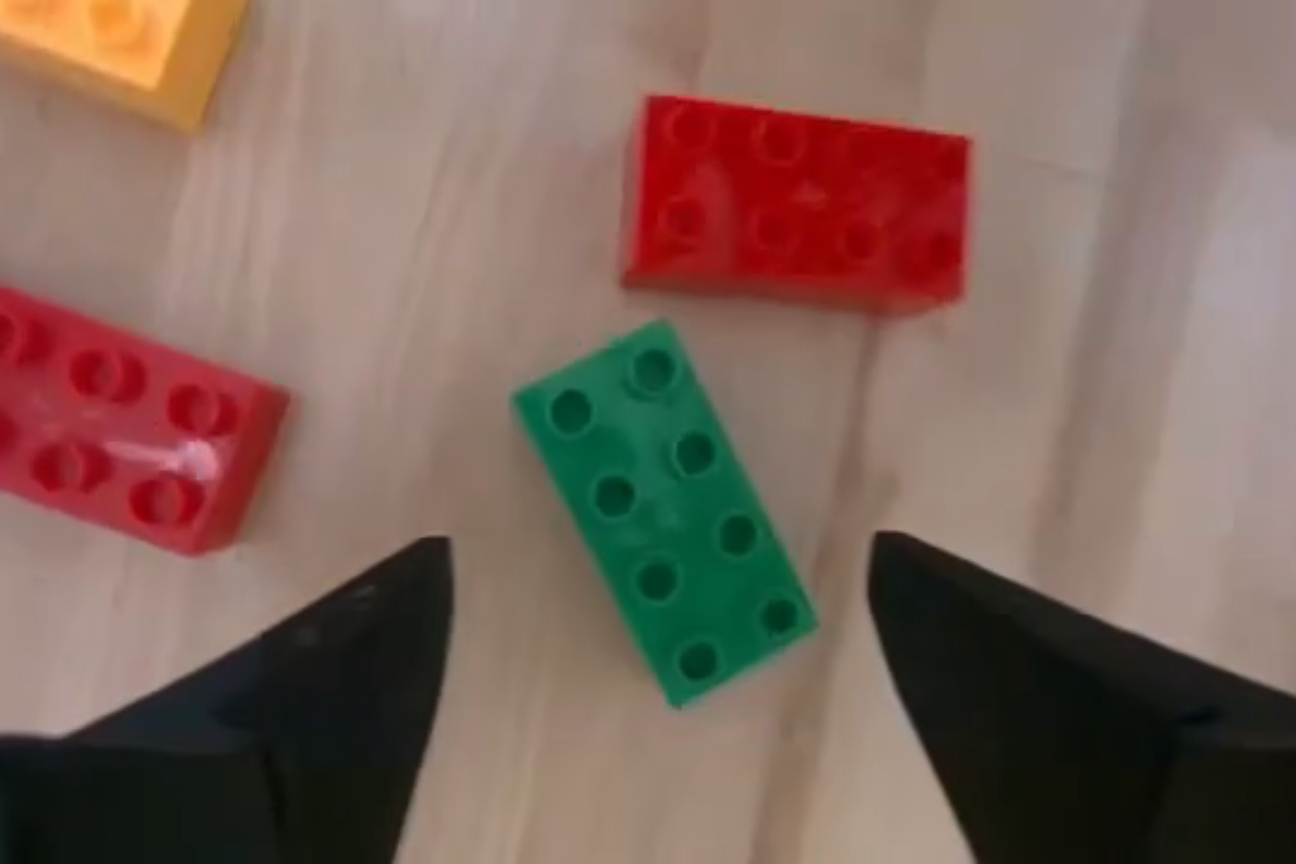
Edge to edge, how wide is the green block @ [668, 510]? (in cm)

Around 3.1 centimeters, I'd say.

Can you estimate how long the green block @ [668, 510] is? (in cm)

Around 6.2 centimeters long.

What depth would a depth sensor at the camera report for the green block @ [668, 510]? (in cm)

13.7 centimeters.

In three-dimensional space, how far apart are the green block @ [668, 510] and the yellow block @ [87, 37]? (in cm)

Roughly 12.4 centimeters in a straight line.

